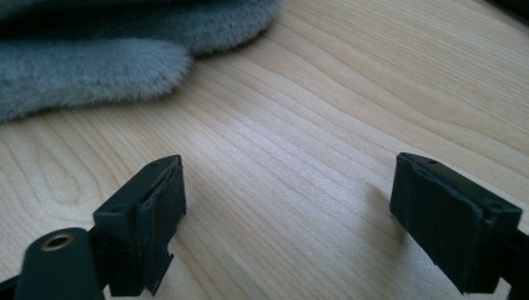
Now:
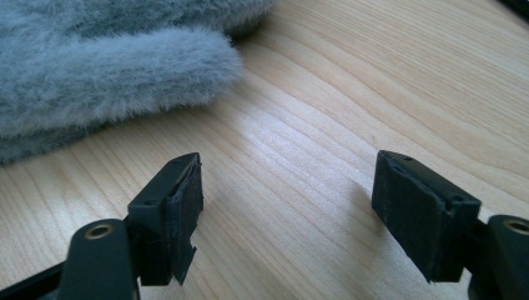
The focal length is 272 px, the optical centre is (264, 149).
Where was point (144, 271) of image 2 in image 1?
on the gripper
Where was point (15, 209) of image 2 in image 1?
out of view
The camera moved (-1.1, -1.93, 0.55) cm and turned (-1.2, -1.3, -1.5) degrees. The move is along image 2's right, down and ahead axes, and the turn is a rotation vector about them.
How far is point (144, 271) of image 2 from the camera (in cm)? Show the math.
Same point in image 1: it moves with the camera, so can't triangulate
Depth ≈ 6.4 cm
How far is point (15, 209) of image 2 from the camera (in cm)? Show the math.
Same point in image 1: out of view, so can't triangulate
Depth ≈ 10.7 cm
